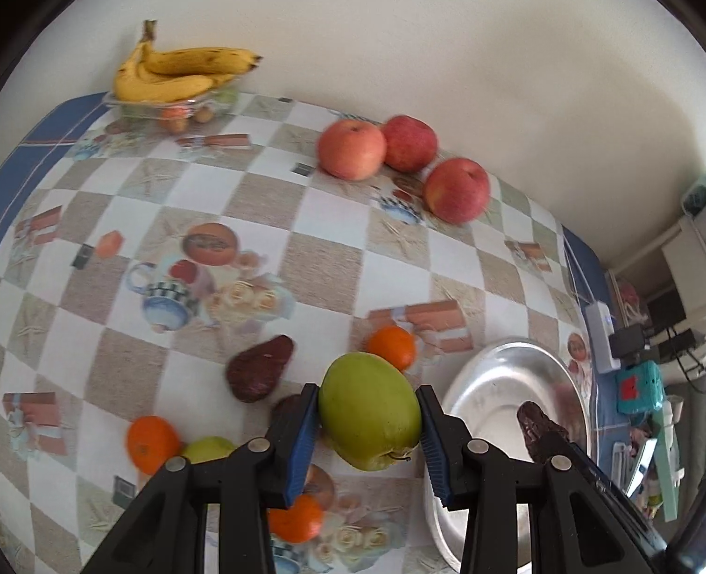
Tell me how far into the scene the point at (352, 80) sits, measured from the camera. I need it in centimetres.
32.5 centimetres

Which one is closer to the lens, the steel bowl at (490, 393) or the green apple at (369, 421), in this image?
the green apple

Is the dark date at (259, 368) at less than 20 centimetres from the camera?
yes

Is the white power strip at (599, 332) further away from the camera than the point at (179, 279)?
yes

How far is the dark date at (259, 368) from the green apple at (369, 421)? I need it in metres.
0.098 metres

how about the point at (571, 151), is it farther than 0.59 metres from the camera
no

